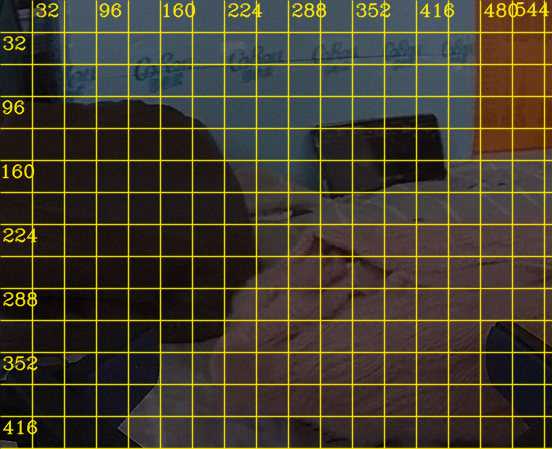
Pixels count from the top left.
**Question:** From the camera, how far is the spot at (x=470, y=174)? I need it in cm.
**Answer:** 58.8

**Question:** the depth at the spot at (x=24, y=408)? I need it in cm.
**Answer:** 8.4

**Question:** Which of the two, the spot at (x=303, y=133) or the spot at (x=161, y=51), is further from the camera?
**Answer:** spot at (x=303, y=133)

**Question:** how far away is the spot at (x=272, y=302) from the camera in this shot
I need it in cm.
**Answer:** 26.1

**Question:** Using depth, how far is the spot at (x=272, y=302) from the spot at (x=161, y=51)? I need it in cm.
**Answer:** 27.8

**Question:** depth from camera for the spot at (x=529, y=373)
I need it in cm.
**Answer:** 11.0

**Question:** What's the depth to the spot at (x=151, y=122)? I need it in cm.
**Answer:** 38.8

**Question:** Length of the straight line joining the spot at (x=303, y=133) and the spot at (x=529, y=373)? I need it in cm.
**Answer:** 44.0

